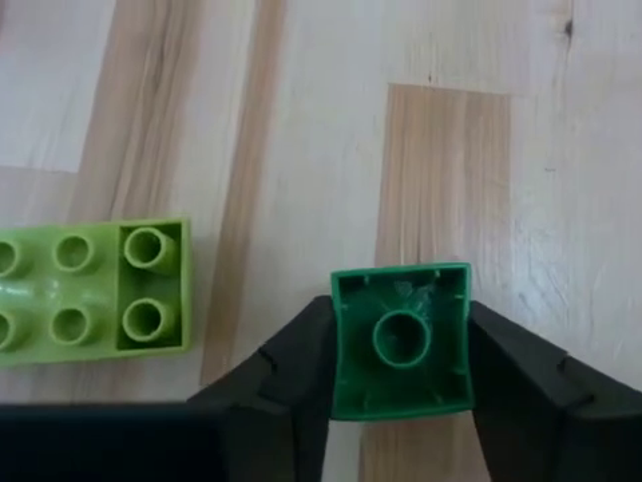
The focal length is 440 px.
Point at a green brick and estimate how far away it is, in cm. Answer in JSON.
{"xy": [401, 303], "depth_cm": 10.2}
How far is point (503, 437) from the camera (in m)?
0.079
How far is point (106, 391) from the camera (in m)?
0.114
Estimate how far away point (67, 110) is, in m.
0.128
